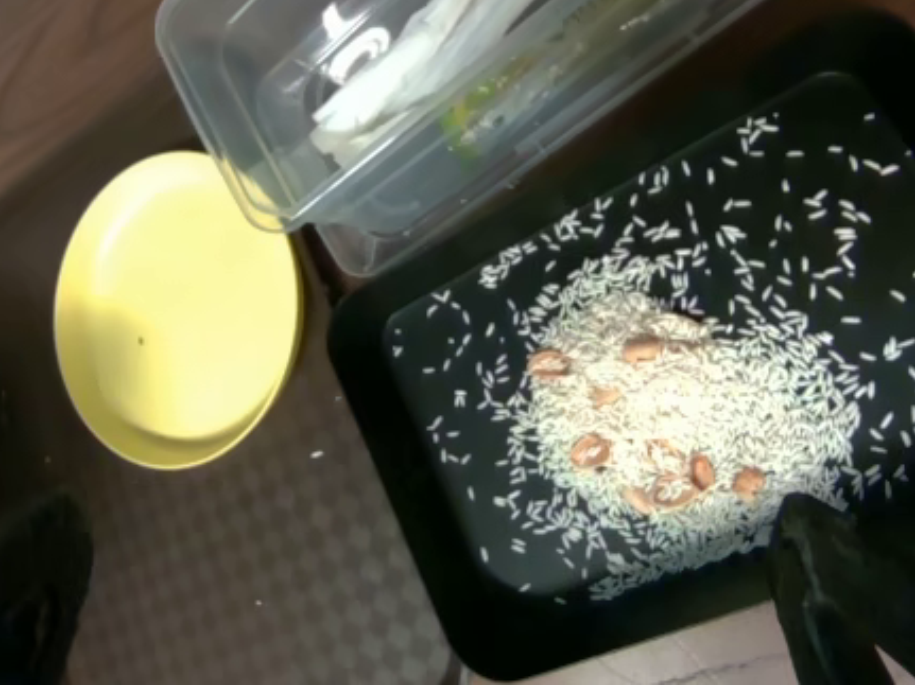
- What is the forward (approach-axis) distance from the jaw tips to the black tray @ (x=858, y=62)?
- 21.9 cm
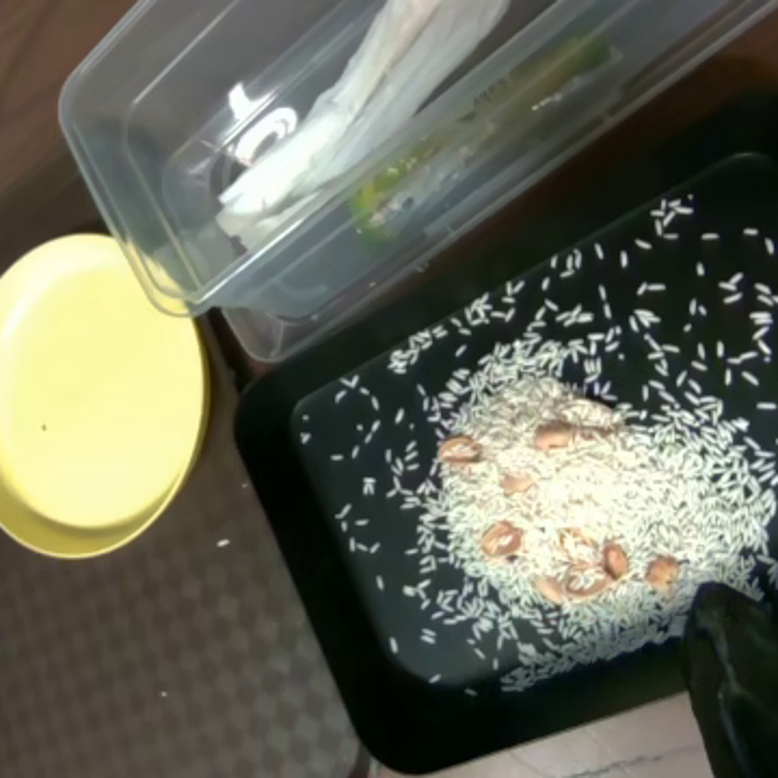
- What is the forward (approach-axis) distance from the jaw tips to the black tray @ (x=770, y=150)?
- 22.1 cm
